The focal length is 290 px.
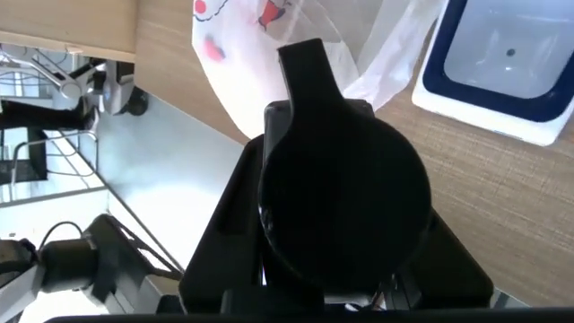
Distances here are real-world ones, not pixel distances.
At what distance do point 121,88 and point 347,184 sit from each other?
6.953ft

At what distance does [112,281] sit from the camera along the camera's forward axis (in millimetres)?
473

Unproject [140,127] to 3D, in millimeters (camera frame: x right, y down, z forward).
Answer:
(-1092, -240, 2198)

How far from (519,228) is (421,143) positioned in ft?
0.322

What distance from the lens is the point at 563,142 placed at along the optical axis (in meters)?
0.206

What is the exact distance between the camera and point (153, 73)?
0.547 meters

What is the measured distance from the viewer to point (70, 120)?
2.534 metres

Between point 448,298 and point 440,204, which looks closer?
point 448,298

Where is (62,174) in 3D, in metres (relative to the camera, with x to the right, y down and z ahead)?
(-2.093, 0.138, 2.728)

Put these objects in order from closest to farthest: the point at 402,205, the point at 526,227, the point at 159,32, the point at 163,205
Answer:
the point at 402,205, the point at 526,227, the point at 159,32, the point at 163,205

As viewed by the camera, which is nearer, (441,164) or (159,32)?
(441,164)

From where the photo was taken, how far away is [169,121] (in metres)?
1.960

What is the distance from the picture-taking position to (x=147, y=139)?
214.7 centimetres

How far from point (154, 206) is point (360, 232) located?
2.325 meters

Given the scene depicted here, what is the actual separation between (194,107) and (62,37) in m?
0.298

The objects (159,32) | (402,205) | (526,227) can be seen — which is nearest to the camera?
(402,205)

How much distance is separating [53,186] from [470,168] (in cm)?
329.9

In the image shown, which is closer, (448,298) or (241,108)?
(448,298)

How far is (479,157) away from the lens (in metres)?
0.237

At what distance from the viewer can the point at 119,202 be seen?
2.486 meters

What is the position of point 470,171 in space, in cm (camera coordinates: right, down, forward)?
(15.3, 1.0, 24.2)

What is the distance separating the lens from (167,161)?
201.1 cm

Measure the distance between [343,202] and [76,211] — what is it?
10.161ft
